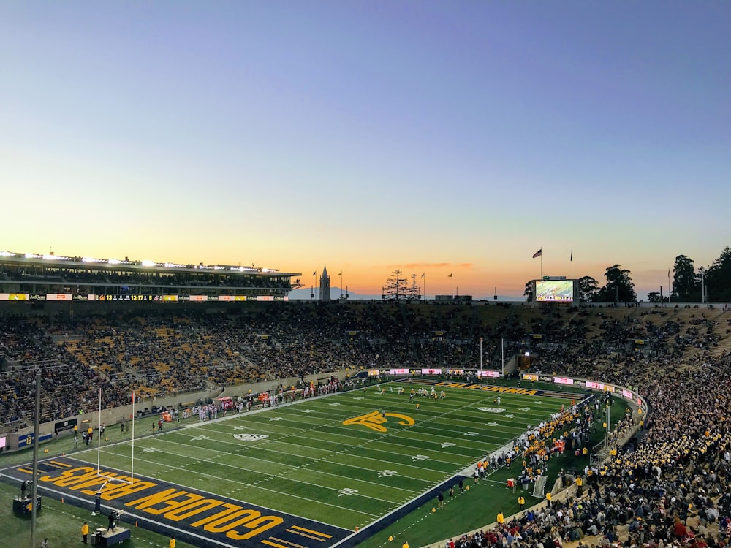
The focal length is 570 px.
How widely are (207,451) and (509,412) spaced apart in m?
24.1

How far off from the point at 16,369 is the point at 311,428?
24.0 m

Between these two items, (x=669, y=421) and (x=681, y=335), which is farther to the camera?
(x=681, y=335)

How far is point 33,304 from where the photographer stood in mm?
57406

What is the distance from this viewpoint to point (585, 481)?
26.2m

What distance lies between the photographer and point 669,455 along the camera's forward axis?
24688 mm

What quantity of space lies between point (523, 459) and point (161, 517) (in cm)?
1862

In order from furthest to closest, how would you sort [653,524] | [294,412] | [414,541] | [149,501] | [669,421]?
[294,412] → [669,421] → [149,501] → [414,541] → [653,524]

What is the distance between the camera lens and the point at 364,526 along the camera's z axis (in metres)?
23.4

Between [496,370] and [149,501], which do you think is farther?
[496,370]

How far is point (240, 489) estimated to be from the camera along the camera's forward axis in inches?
1088

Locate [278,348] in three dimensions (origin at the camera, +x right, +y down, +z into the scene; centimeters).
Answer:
(-1029, 883, 6769)

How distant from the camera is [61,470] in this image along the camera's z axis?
30.5 metres

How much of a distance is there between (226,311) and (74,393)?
112 ft

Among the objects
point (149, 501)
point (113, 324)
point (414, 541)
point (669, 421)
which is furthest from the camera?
point (113, 324)

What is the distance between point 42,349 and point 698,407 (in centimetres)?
4991

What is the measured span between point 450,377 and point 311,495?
4149cm

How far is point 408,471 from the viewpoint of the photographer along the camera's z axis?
30609mm

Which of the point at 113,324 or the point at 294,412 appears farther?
the point at 113,324

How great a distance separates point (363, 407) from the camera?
1908 inches

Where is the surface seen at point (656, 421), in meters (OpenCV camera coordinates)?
(17.35, 8.82, 34.22)

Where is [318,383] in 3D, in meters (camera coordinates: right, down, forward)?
(-4.95, 11.48, 60.34)

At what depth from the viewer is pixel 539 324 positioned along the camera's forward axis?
255 feet
